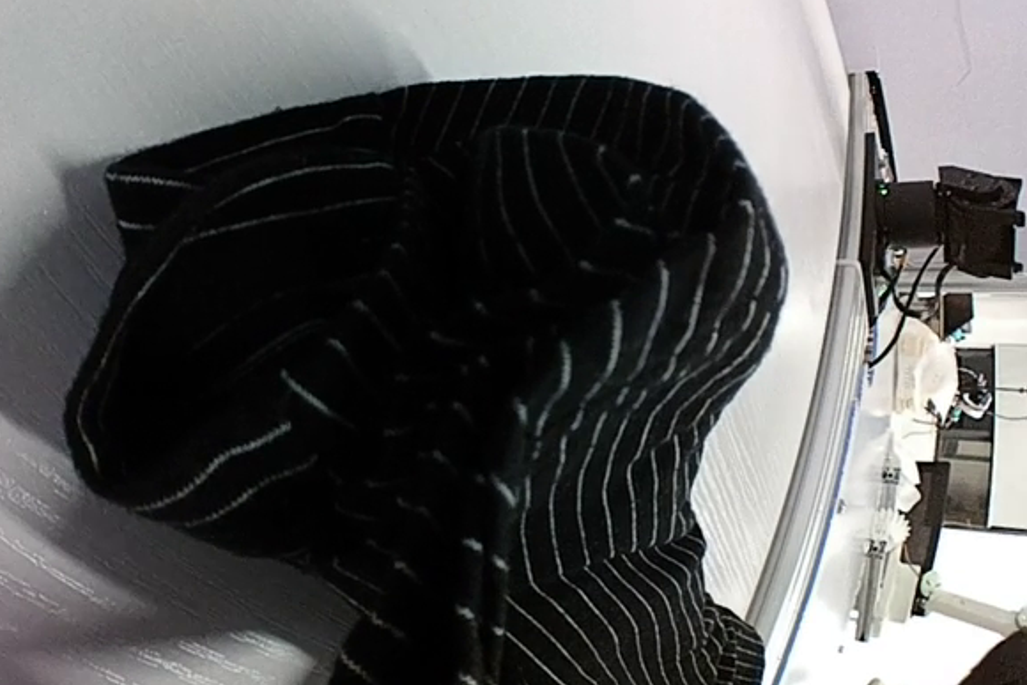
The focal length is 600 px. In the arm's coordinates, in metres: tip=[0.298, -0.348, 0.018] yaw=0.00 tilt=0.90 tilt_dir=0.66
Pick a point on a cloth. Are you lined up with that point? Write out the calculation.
Cloth: at (429, 338)
Going straight down, the gripper lands at: (443, 612)
Gap right in the image ≈ -0.025 m
Gap up in the image ≈ 0.047 m
Image right, in the arm's axes = (cos(yaw), sin(yaw)) = (cos(0.00), sin(0.00)) = (1.000, 0.000)
Image up, in the arm's axes = (-sin(yaw), cos(yaw)) = (0.000, 1.000)
Move = gap right × image right + gap up × image up = -0.025 × (1.000, 0.000) + 0.047 × (0.000, 1.000) = (-0.025, 0.047) m
Target = tip + move = (0.298, -0.348) + (-0.025, 0.047) = (0.273, -0.301) m
Length of the move = √((-0.025)² + 0.047²) = 0.053 m
Lined up (within 0.02 m)? 0.053 ≥ 0.02, so no
